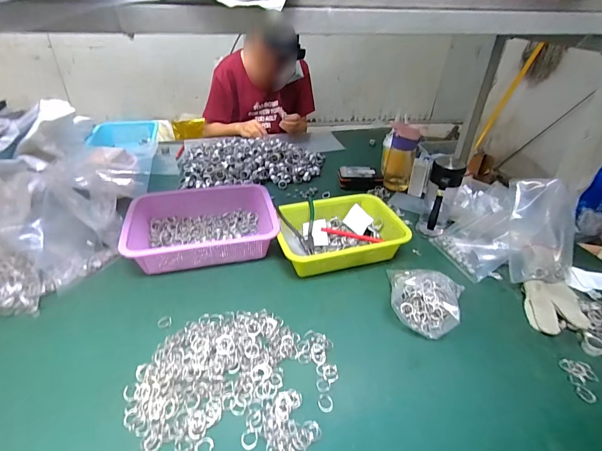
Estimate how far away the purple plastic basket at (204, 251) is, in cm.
75.8
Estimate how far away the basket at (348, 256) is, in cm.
76.2
